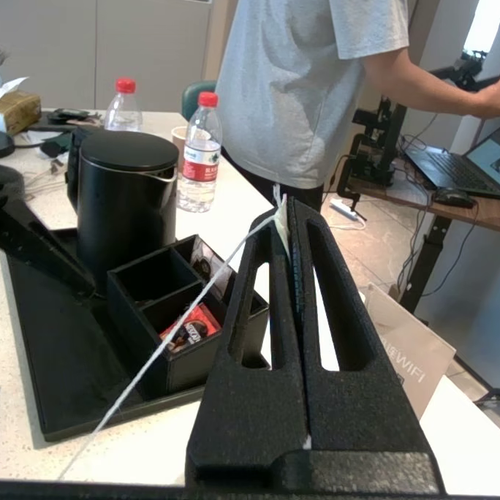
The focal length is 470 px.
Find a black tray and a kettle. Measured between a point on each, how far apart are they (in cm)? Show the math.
Black tray: at (72, 368), depth: about 50.5 cm
Kettle: at (127, 199), depth: about 55.3 cm
Difference in the image plane: about 19.1 cm
Depth difference = 55.3 - 50.5 = 4.8 cm
Distance = sqrt(difference in the image plane^2 + depth difference^2) = sqrt(19.1^2 + 4.8^2) = 19.7 cm
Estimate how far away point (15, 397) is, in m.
0.47
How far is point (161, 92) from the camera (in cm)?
229.8
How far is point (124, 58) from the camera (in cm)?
216.1
